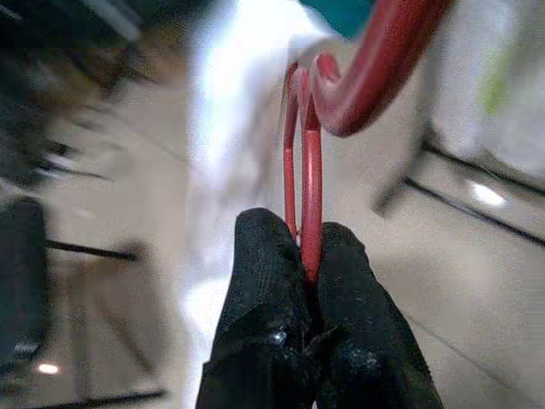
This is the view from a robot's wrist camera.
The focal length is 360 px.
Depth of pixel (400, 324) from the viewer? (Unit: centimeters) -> 6.3 cm, roughly.
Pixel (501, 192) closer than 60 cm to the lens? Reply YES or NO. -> NO
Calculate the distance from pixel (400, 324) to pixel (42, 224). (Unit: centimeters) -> They're about 94.3 cm apart.
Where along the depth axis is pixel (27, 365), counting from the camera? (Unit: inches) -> About 23.1 in.
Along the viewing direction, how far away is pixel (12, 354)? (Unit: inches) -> 22.9 in or so.
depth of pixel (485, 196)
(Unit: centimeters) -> Maybe 91.1 cm.
